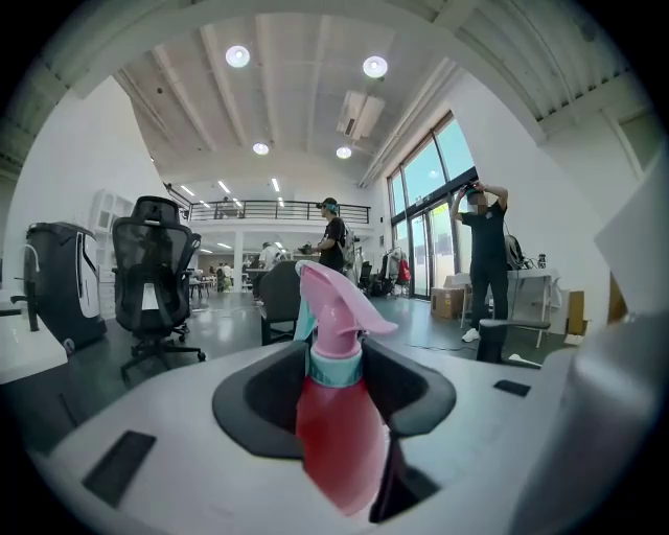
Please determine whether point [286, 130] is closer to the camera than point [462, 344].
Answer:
Nope.
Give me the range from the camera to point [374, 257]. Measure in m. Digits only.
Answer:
6.15
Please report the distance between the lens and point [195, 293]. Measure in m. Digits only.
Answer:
4.51
